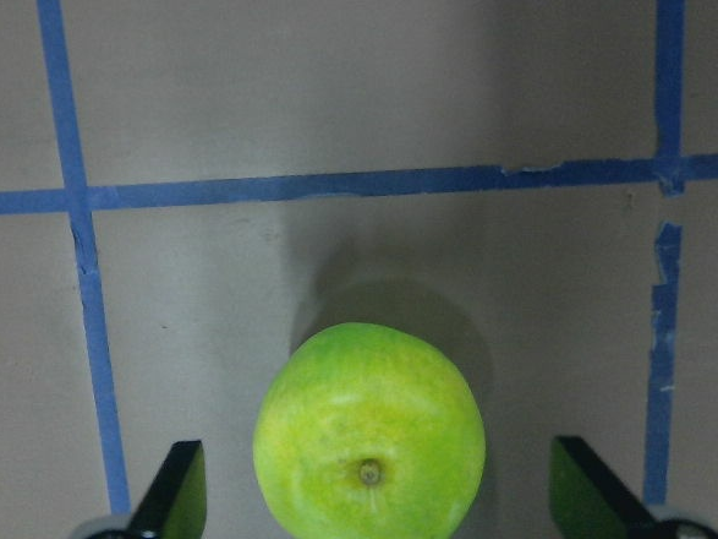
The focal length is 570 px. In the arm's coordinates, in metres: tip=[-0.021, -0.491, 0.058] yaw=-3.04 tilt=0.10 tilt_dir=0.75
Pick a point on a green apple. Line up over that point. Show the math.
Green apple: at (368, 437)
Where the gripper would land: (374, 417)
Offset right in the picture ~ -0.002 m
Offset up in the picture ~ -0.007 m
Picture right, in the arm's axes = (cos(yaw), sin(yaw)) = (cos(-3.04), sin(-3.04)) = (-0.995, -0.101)
Picture up, in the arm's axes = (-sin(yaw), cos(yaw)) = (0.101, -0.995)
Move = offset right * picture right + offset up * picture up = -0.002 * (-0.995, -0.101) + (-0.007) * (0.101, -0.995) = (0.001, 0.007) m
Target = tip + move = (-0.021, -0.491) + (0.001, 0.007) = (-0.020, -0.484) m
Distance to move = sqrt(0.001**2 + 0.007**2) = 0.007 m
Already lined up (within 0.02 m)? 0.007 < 0.02, so yes
